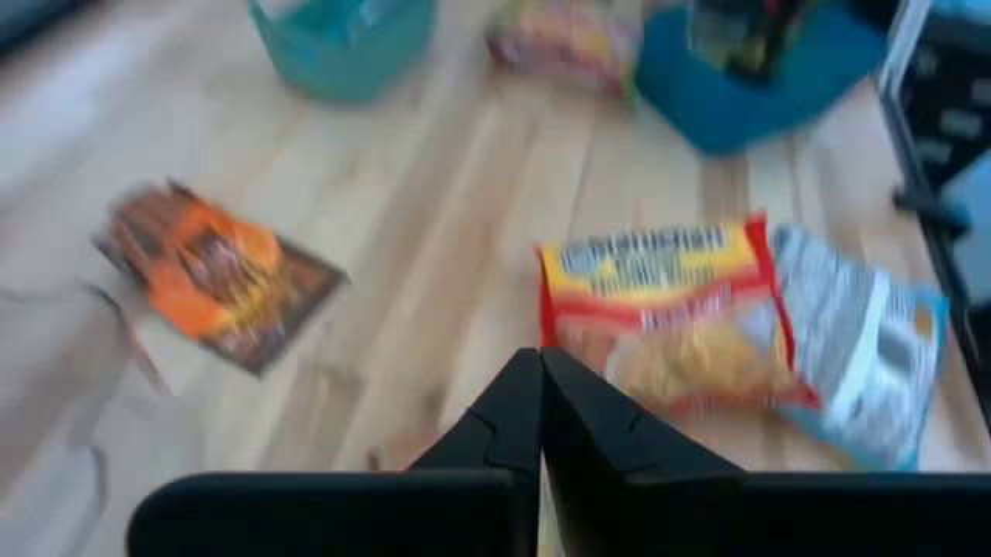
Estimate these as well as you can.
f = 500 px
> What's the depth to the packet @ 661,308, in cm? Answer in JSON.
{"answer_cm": 27.0}
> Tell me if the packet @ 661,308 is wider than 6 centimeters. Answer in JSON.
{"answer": true}
